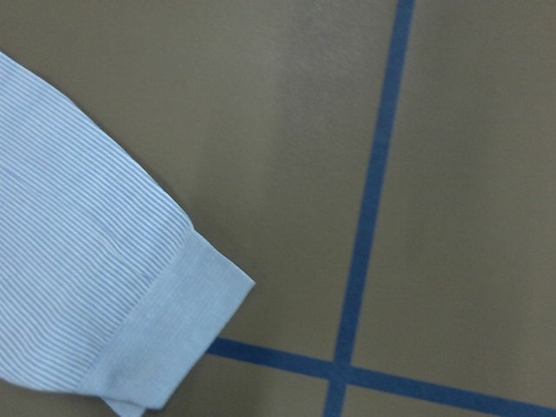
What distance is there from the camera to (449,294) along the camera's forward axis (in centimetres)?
22.4

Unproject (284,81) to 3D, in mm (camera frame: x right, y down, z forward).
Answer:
(3, -73, 232)

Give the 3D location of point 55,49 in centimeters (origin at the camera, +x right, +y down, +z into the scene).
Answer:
(-13.1, -9.2, 23.4)

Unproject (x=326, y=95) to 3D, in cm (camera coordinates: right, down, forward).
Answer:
(2.7, -6.4, 23.1)

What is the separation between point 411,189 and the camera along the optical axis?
0.228 meters

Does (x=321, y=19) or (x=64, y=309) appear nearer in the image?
(x=64, y=309)

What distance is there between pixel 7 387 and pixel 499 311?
278mm

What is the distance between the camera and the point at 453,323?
0.223 meters

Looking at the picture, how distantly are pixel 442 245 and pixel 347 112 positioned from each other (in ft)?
0.303

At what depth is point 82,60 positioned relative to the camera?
23.3cm

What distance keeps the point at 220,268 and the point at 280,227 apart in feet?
0.132

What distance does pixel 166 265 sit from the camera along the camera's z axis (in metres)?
0.220

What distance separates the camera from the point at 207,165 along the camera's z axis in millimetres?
228

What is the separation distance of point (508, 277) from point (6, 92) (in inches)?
12.00

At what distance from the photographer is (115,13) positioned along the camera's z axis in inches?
9.25

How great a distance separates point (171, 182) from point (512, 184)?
0.634 ft

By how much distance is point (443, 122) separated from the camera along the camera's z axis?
0.230m

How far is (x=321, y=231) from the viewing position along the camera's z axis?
0.741 ft

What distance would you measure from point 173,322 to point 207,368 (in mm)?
32
